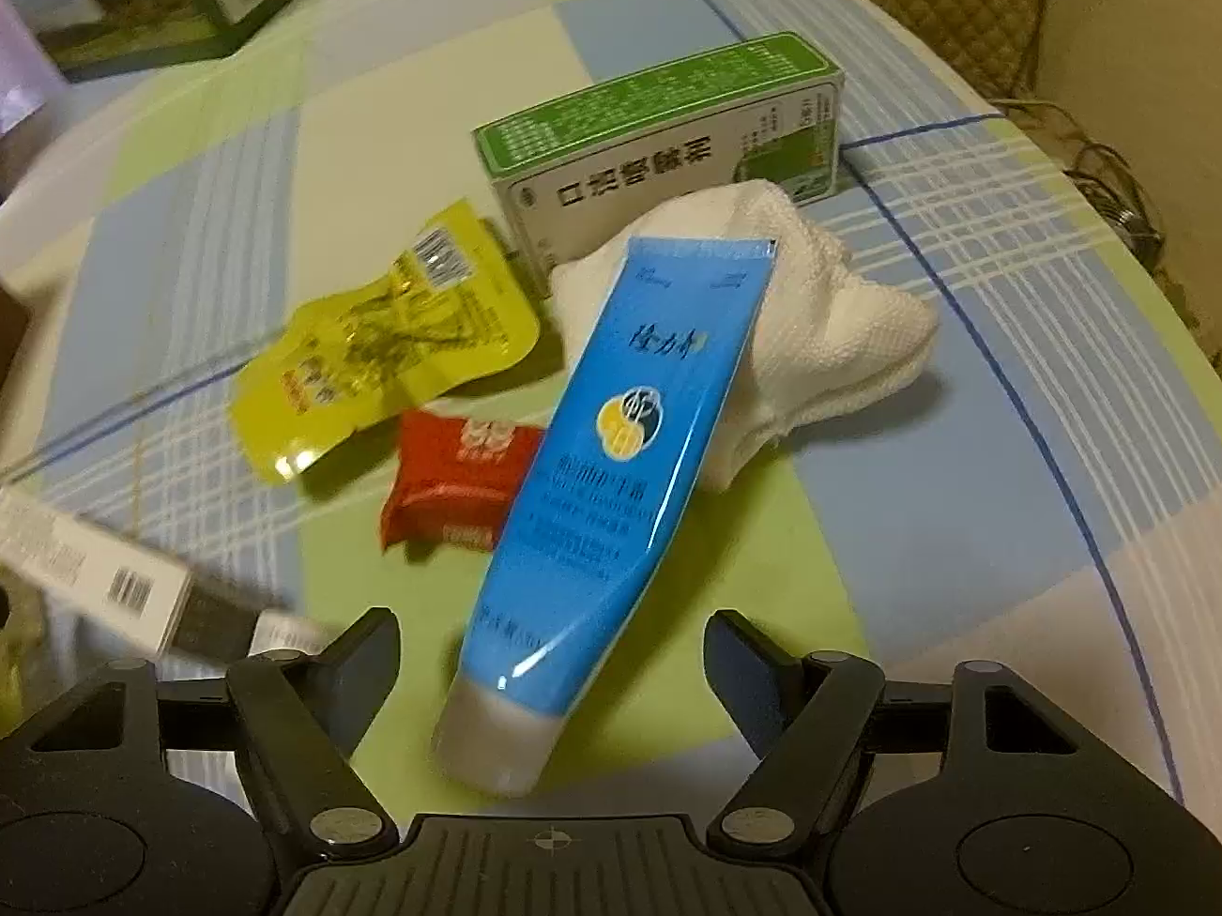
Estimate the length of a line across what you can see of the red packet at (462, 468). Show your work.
Real size ~ 3.4 cm
Edges: (452, 544), (469, 421)
Apparent size = sqrt((469 - 452)**2 + (544 - 421)**2) = 124 px
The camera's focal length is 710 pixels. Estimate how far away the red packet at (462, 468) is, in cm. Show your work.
Distance from the camera = focal length * real size / apparent size = 710 * 3.4 / 124 = 19.5 cm
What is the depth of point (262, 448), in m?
0.21
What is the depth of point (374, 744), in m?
0.18
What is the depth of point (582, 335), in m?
0.20
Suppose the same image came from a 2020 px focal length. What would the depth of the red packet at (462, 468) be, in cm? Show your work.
Distance from the camera = focal length * real size / apparent size = 2020 * 3.4 / 124 = 55.4 cm
